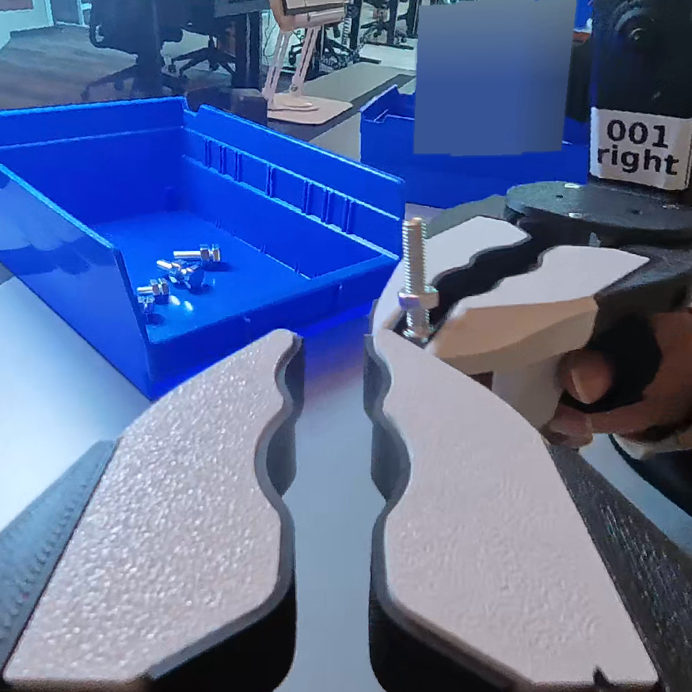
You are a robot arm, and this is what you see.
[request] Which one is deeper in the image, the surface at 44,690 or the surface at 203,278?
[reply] the surface at 203,278
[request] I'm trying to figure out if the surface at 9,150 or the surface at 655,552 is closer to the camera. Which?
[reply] the surface at 655,552
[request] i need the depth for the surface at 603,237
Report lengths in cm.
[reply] 22.8 centimeters
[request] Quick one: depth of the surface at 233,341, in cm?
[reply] 38.2 centimeters
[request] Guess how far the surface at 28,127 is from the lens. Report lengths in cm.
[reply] 51.9 centimeters
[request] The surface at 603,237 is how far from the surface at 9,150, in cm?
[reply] 47.1 centimeters
